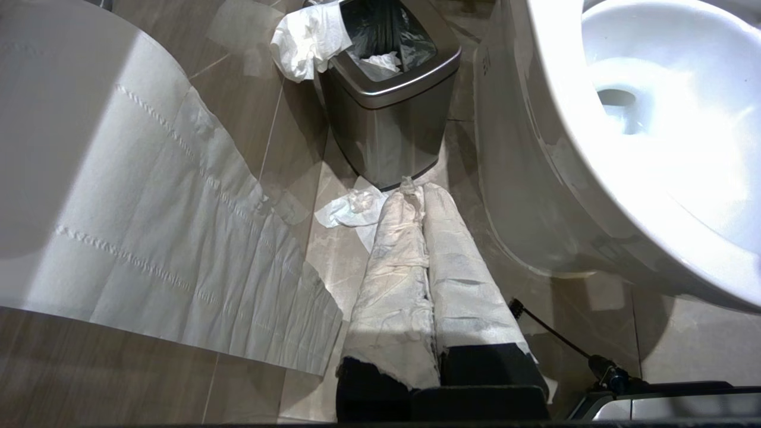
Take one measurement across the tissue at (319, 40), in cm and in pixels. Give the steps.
Real span ≈ 10.5 cm
Edges: (272, 55), (346, 32)
Span in pixels = √((346 − 272)² + (55 − 32)²) = 77 px
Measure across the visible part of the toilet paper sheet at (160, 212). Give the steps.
Real span ≈ 10.4 cm
Edges: (135, 331), (189, 84)
Span in pixels = √((189 − 135)² + (331 − 84)²) = 253 px
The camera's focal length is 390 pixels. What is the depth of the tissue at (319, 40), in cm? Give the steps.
Distance from the camera = focal length × real span / span in pixels = 390 × 10.5 / 77 = 53.2 cm
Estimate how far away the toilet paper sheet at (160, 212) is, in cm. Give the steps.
Distance from the camera = focal length × real span / span in pixels = 390 × 10.4 / 253 = 16.0 cm
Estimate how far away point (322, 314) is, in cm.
49.8
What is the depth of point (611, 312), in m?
0.727
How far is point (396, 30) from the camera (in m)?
0.654
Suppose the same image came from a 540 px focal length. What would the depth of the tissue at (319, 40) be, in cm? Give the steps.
Distance from the camera = focal length × real span / span in pixels = 540 × 10.5 / 77 = 73.6 cm
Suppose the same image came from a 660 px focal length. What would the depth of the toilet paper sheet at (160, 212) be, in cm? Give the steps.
Distance from the camera = focal length × real span / span in pixels = 660 × 10.4 / 253 = 27.1 cm
